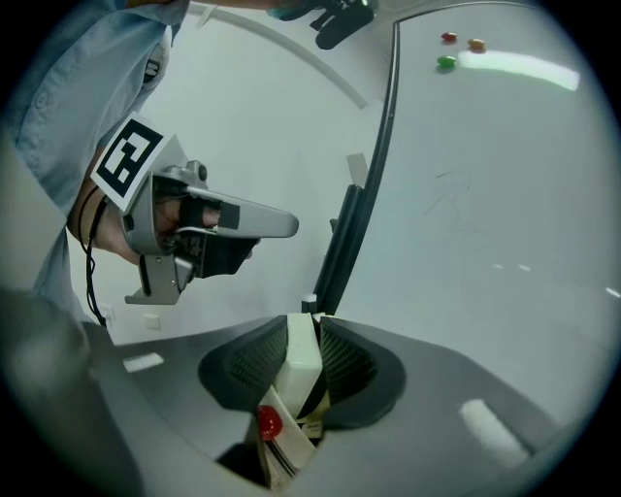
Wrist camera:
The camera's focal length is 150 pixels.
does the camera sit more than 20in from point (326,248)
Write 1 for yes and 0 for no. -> 1
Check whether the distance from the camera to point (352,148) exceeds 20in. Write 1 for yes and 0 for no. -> 1
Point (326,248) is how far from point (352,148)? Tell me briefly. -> Point (352,148) and point (326,248) sit about 29.4in from each other.
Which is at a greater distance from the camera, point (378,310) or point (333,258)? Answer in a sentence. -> Between point (378,310) and point (333,258), the one lying at greater depth is point (333,258).
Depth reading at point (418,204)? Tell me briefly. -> The photo places point (418,204) at a depth of 4.8in.
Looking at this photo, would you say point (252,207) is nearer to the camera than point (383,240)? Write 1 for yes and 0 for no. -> 1
